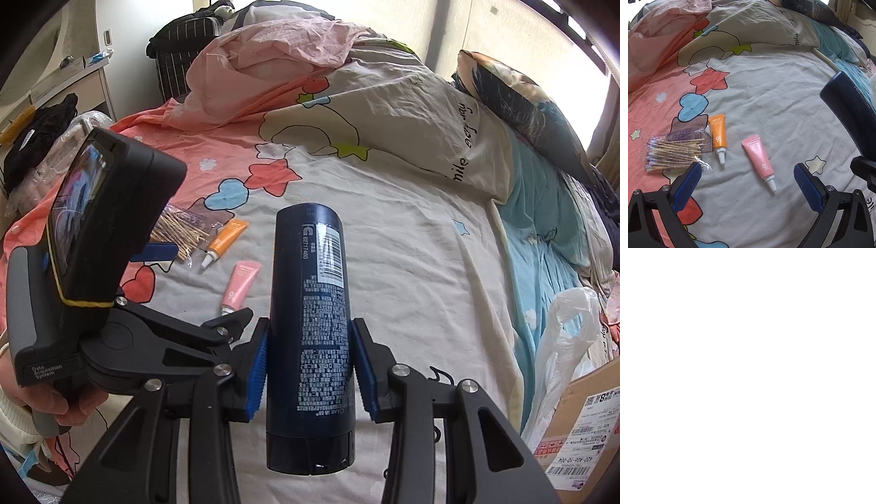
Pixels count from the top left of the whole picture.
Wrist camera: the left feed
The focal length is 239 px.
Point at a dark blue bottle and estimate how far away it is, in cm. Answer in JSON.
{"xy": [310, 334], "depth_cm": 9.6}
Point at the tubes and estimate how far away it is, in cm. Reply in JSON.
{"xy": [240, 285], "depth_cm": 21.4}
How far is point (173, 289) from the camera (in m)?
0.212
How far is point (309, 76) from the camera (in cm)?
33.6
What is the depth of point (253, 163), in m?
0.328
